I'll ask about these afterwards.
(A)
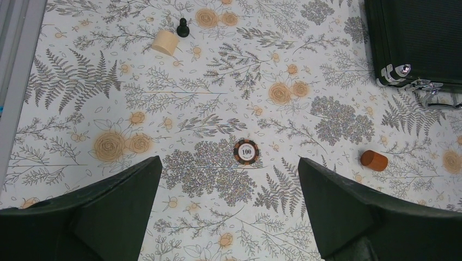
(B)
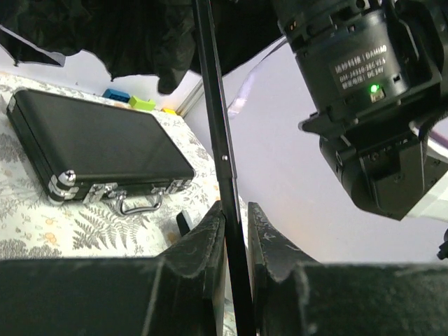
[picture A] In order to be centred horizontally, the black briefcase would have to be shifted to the left.
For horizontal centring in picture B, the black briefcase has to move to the right.
